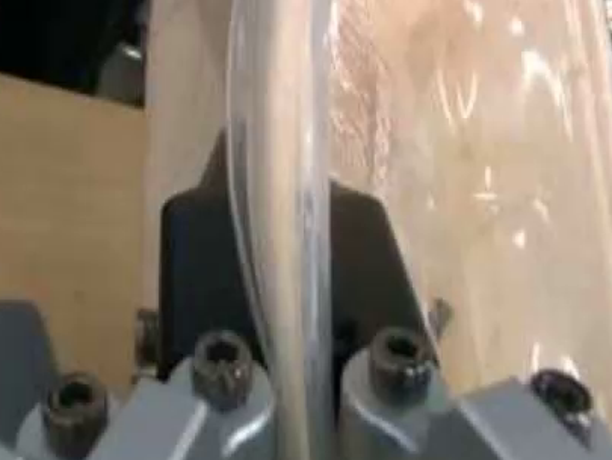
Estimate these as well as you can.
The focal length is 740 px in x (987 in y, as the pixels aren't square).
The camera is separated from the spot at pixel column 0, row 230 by 617 millimeters.
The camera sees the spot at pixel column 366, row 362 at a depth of 110 millimeters.
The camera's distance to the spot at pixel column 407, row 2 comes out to 188 millimeters.
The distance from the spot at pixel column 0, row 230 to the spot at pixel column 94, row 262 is 92 millimeters.
